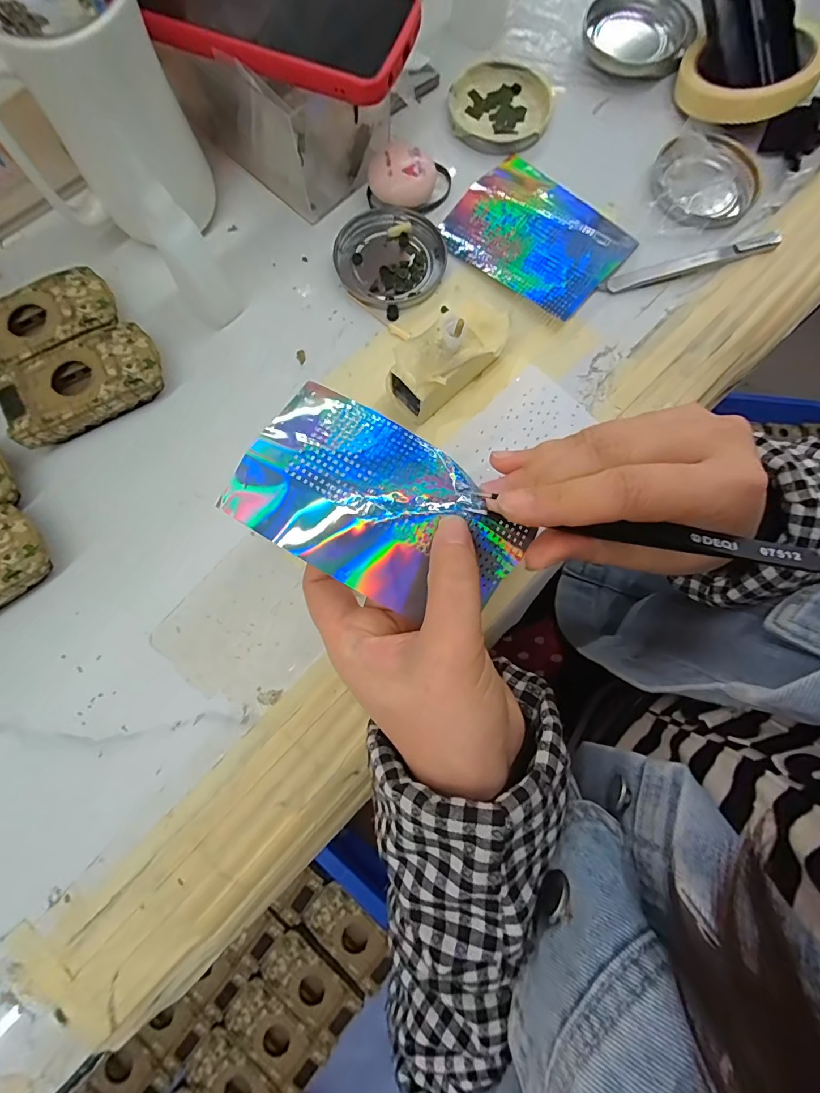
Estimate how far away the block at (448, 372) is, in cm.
27.9
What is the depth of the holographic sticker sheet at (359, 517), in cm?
18.8
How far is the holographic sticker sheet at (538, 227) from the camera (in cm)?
32.0
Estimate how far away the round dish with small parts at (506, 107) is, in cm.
34.4
